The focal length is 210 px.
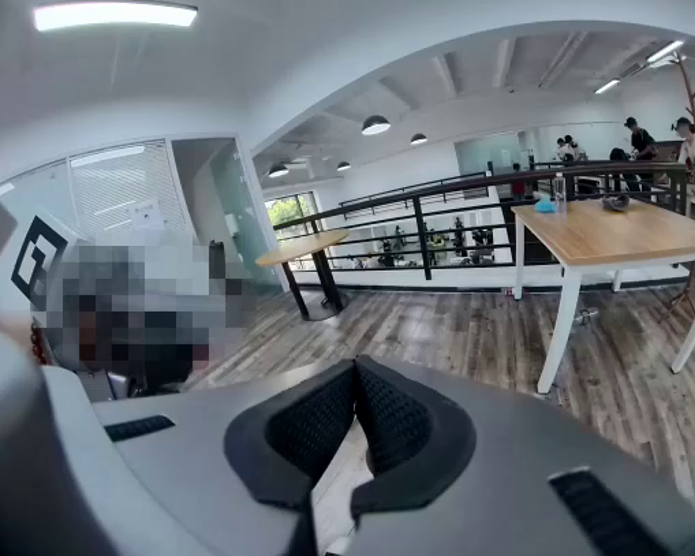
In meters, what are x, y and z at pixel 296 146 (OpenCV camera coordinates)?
(-1.646, -4.085, 5.626)

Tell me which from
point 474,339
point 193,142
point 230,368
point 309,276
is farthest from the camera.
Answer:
point 309,276

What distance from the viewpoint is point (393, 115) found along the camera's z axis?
210.53 inches

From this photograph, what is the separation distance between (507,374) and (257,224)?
302.8 centimetres

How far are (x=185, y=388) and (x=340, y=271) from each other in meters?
2.093

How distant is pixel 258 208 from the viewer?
2.594 metres

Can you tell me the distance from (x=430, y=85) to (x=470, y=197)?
3.686m

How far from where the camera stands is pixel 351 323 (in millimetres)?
1856

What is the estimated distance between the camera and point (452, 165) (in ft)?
18.551

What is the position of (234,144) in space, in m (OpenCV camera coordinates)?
(-1.556, -1.752, 2.237)

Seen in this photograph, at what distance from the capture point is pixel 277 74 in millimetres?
1683

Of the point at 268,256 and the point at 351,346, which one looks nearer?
the point at 351,346

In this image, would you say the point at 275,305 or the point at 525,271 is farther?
the point at 275,305

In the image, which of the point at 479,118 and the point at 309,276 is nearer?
the point at 309,276

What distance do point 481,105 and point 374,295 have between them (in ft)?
22.338

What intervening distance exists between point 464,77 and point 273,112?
5.345 meters

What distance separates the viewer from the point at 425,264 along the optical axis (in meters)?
1.952

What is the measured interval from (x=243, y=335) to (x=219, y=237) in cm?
219.3

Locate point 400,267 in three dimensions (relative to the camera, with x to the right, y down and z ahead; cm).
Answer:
(57.6, -11.3, 217.3)

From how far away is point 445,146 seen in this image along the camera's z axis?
5.483m

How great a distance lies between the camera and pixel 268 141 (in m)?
2.303

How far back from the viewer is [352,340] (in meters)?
1.627

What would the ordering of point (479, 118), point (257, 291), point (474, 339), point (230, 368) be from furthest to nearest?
point (479, 118)
point (257, 291)
point (230, 368)
point (474, 339)
